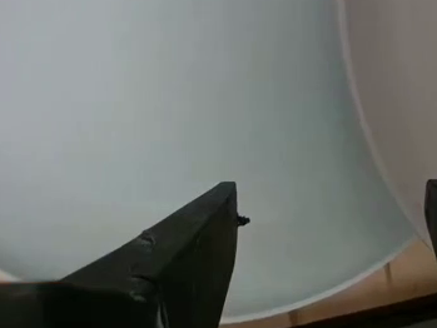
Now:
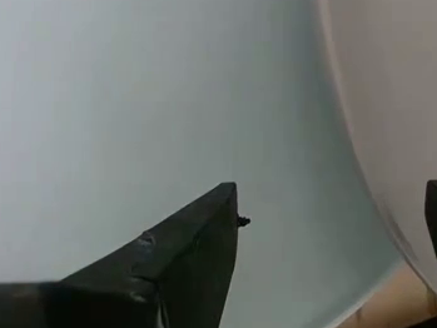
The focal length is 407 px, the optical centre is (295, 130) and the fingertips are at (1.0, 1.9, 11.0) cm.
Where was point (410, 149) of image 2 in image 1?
[424, 146]
